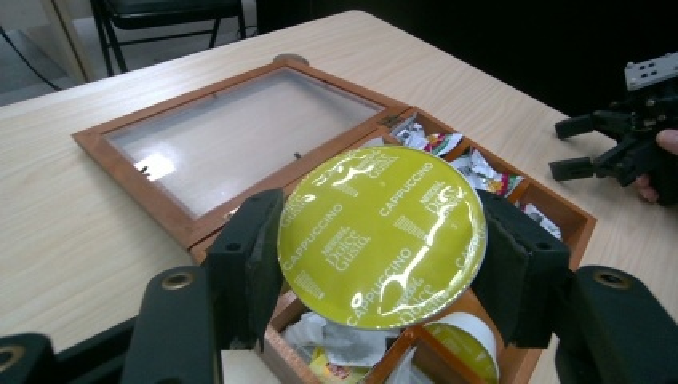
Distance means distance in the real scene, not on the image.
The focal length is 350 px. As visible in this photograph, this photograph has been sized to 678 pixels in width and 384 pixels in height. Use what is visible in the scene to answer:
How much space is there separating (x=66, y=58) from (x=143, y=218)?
4.743 feet

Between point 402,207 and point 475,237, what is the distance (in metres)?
0.019

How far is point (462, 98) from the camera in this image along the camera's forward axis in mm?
494

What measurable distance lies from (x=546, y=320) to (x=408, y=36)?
2.030 feet

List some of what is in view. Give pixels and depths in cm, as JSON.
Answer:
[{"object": "coffee capsule", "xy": [382, 234], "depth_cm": 8.5}]

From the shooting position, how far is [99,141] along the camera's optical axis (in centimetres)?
29.9

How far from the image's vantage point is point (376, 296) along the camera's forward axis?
7.8 centimetres

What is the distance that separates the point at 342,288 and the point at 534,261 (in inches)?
1.61

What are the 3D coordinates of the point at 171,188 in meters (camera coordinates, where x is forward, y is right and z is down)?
(0.268, -0.130, -0.003)

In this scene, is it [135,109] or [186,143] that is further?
[135,109]

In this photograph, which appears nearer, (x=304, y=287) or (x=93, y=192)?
(x=304, y=287)

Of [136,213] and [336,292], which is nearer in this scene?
[336,292]

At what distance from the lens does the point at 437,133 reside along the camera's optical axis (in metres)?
0.348

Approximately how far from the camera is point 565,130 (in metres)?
0.453

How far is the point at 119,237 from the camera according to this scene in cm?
26.5

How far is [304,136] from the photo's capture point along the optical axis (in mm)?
357

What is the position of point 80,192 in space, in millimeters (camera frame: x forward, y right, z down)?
(286, -215, 0)

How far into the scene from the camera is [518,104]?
1.674 ft
